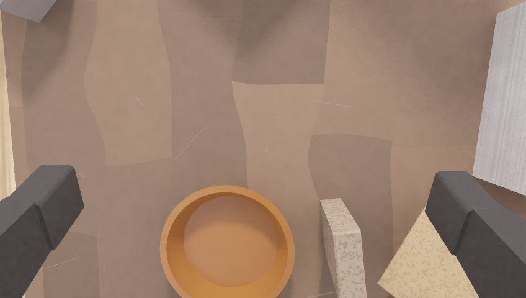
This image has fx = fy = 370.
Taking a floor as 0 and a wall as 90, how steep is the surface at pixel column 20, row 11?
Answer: 90 deg.
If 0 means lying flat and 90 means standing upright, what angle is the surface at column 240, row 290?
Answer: 62 deg.
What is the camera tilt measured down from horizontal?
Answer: 83 deg.
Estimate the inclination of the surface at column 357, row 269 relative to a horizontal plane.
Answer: 0 deg.
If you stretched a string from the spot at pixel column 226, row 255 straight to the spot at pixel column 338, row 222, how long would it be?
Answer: 0.069 m.
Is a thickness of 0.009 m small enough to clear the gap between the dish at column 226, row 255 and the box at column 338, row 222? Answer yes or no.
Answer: Yes.
